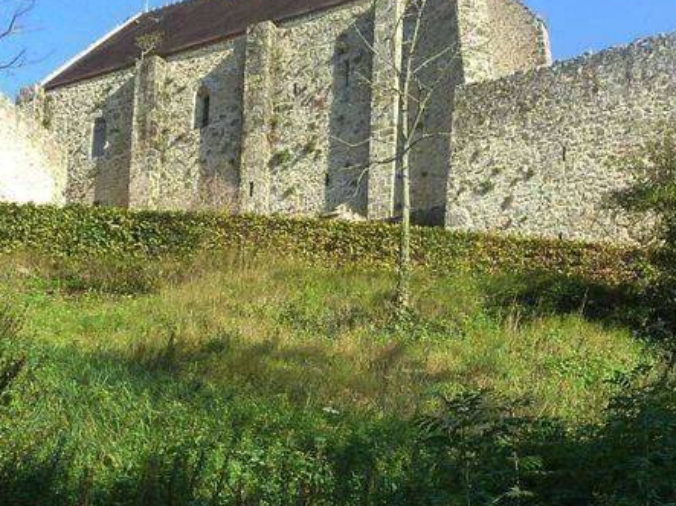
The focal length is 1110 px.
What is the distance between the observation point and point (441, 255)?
610 inches

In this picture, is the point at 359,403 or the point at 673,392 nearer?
the point at 673,392

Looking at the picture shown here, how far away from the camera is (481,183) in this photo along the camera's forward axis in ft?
71.8

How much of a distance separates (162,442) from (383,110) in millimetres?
18728

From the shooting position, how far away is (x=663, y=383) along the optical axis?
5.55 m

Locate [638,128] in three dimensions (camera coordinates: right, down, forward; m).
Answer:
(5.44, -2.24, 19.53)

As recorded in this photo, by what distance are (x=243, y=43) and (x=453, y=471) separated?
979 inches

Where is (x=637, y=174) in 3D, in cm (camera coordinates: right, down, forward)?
(412, -108, 1491)

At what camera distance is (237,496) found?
18.4 ft

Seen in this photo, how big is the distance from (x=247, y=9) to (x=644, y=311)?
20148 millimetres

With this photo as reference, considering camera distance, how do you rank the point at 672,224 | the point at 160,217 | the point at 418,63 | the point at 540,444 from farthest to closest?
the point at 418,63 → the point at 160,217 → the point at 672,224 → the point at 540,444

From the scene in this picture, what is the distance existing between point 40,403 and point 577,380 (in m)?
4.83

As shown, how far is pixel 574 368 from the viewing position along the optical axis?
10.6 meters

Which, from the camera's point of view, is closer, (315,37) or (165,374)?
(165,374)

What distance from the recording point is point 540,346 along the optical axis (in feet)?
37.1

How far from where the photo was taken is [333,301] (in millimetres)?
12855

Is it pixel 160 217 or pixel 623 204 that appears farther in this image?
pixel 160 217

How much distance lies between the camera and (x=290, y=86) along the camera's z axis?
89.5ft

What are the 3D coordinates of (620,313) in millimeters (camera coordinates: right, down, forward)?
(3335, 719, 12896)

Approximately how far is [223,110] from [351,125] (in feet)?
13.9

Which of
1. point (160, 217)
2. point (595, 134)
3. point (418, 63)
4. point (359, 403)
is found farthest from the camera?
point (418, 63)

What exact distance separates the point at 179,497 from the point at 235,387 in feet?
8.07

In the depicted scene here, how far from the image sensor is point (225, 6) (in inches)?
1257
